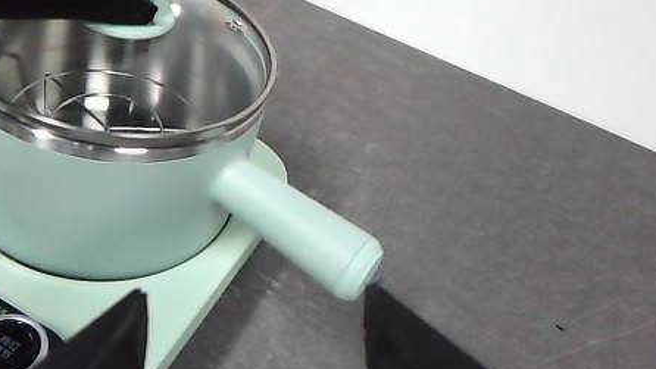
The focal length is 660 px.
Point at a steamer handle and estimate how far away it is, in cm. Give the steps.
Position in the image: (297, 224)
Edge pixels: (278, 249), (316, 201)
Span in the image = sqrt((316 - 278)^2 + (249 - 201)^2) = 61 px
Physical span ≈ 2.9 cm
Depth = focal length * physical span / span in the image = 660 * 2.9 / 61 = 31.4 cm
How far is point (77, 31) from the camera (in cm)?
35.7
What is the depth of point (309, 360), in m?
0.386
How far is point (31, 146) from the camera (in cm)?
27.3
